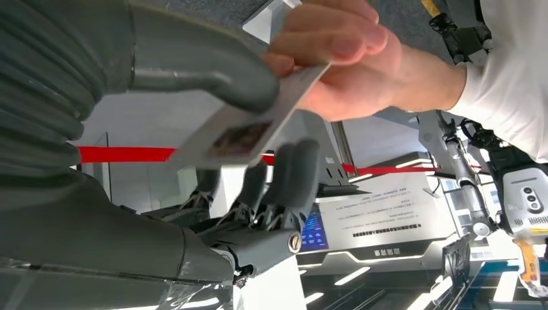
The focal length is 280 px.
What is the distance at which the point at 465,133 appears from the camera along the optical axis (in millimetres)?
1713

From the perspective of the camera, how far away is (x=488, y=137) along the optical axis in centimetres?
155.6

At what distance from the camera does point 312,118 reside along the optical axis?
4.391 ft

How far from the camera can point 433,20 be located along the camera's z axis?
167.0 centimetres

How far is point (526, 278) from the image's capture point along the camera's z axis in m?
1.437

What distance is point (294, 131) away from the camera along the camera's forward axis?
130.0 cm

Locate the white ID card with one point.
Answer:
[242,133]
